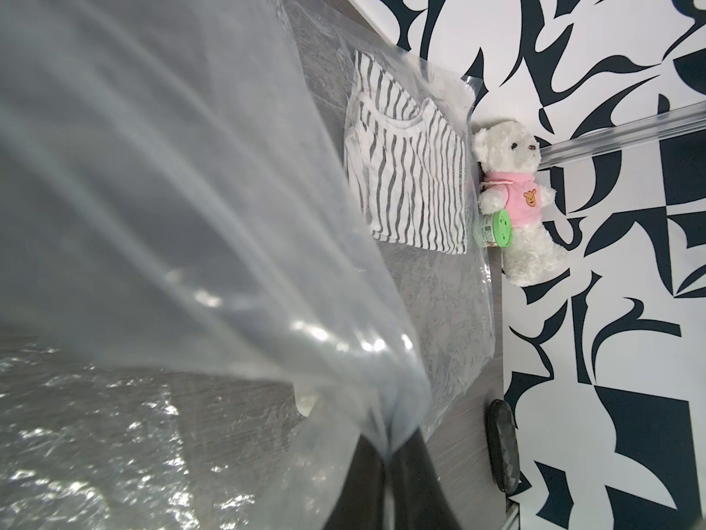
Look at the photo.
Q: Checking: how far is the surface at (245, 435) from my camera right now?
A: 23.3 cm.
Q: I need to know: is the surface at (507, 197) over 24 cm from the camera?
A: Yes.
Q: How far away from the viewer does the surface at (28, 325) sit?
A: 16.6 cm.
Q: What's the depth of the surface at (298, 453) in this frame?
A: 26.1 cm.
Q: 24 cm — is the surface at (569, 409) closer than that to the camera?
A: No.
